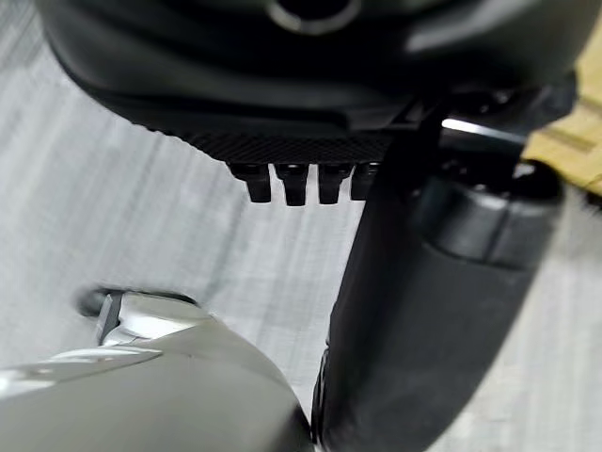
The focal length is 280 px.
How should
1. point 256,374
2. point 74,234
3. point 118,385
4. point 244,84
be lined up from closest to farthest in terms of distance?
point 244,84, point 118,385, point 256,374, point 74,234

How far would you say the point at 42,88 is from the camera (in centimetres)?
61.8

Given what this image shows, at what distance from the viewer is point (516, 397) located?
2.371 ft

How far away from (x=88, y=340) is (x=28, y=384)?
1.962ft

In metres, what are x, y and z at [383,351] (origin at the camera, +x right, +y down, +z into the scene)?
(0.014, 0.025, 0.061)

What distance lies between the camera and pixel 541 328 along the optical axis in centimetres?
77.7

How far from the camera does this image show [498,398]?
2.334 ft

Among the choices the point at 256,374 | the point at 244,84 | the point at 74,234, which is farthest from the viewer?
the point at 74,234

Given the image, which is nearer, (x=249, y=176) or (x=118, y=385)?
(x=118, y=385)

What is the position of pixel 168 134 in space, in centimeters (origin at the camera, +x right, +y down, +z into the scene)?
(-3.6, -2.5, 6.8)

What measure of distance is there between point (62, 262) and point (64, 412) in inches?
26.08

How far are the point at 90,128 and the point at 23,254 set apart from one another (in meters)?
0.294

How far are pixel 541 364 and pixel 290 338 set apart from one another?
2.218 ft

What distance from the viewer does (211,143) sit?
0.248 ft

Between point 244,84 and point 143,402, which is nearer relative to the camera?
point 244,84

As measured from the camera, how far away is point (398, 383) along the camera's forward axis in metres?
0.066

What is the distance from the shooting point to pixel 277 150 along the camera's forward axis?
76mm

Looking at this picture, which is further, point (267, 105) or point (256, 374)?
point (256, 374)

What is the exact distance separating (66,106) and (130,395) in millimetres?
800

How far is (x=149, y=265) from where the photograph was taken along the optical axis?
1.931ft

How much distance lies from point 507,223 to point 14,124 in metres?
0.905

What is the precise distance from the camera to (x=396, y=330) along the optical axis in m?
0.058

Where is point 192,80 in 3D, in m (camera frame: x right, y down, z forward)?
(-0.021, -0.026, 0.048)
